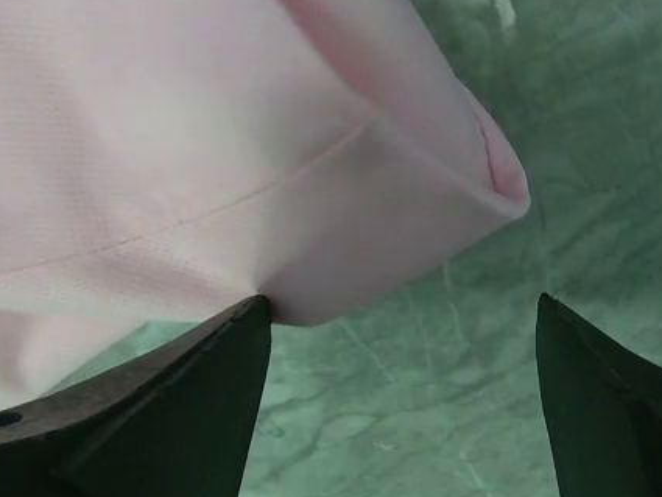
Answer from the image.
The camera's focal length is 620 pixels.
How far in the gripper's pointing direction does the pink cloth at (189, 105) lie beyond the fingertips?
[1] 0.044 meters
[2] 0.027 meters
=> [2] 0.027 meters
is the pink cloth more right than the gripper fingers
[1] No
[2] Yes
=> [1] No
